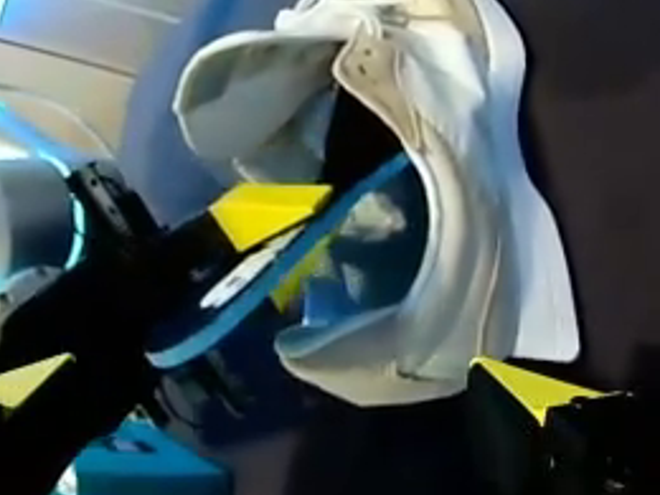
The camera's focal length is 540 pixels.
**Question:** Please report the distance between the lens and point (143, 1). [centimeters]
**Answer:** The depth is 225.6 centimeters.

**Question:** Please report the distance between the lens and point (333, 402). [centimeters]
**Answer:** The depth is 35.8 centimeters.

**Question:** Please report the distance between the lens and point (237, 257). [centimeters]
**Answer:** The depth is 20.0 centimeters.

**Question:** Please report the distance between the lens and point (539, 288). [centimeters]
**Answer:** The depth is 22.1 centimeters.

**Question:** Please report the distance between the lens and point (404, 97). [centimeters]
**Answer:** The depth is 19.8 centimeters.

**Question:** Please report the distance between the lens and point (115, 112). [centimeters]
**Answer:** The depth is 216.0 centimeters.

